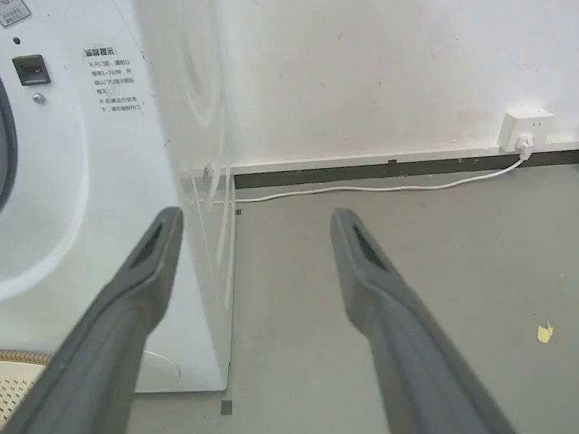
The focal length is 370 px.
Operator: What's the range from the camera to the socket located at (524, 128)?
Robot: I'd say 88.4cm.
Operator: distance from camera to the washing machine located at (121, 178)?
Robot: It's 29.1cm away.
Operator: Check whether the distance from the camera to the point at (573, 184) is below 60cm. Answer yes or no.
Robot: no
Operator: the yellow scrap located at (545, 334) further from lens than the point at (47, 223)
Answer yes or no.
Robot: yes
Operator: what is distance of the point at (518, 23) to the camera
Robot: Roughly 76.4cm from the viewpoint.
